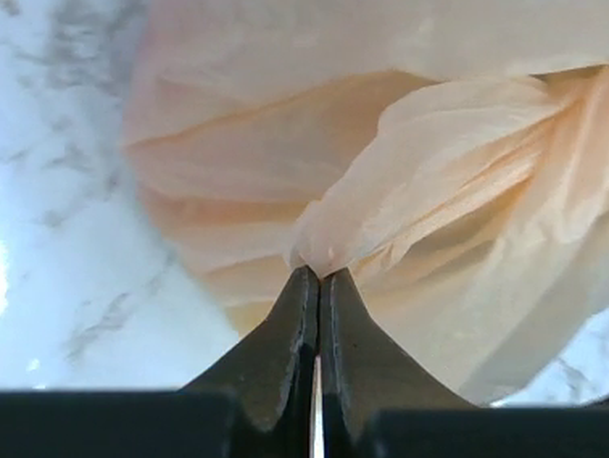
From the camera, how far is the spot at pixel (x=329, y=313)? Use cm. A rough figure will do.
Around 11 centimetres.
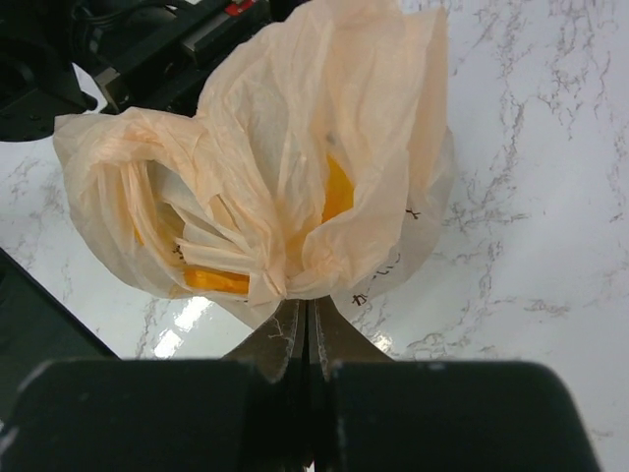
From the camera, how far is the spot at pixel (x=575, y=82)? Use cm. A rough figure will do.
Around 37 centimetres.
